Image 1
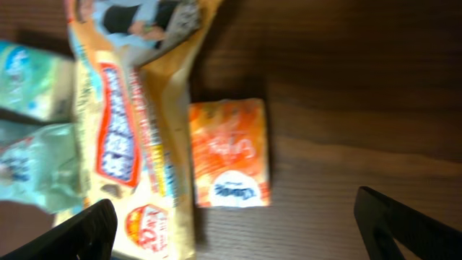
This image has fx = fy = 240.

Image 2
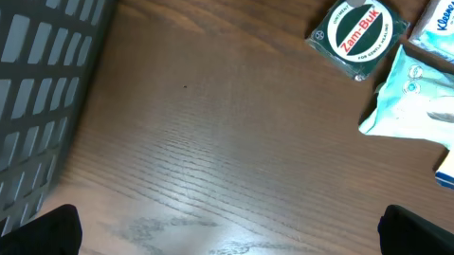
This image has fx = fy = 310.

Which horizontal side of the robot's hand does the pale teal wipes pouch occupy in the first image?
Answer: Left
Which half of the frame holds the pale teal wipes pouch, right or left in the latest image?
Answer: Right
